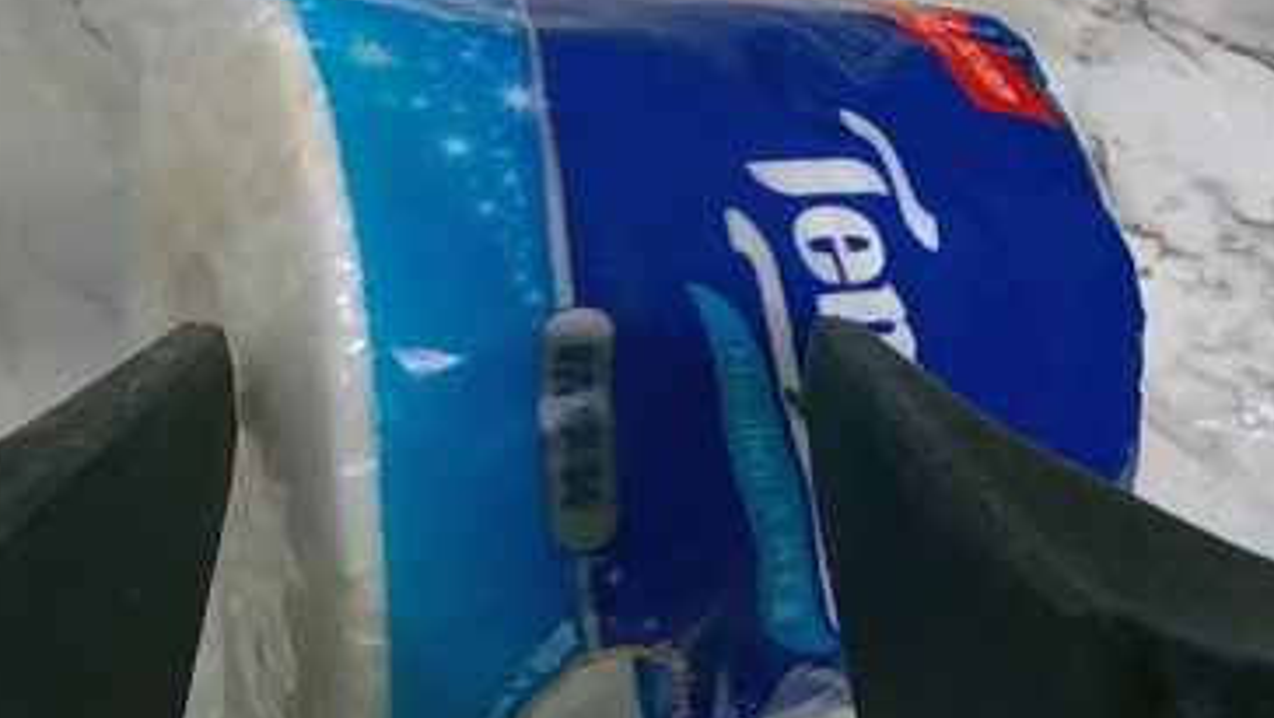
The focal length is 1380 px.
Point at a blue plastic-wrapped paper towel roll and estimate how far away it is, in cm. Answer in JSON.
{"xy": [516, 239], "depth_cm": 14.0}
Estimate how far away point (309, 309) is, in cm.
13.5
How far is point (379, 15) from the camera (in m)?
0.149
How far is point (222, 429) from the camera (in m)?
0.138
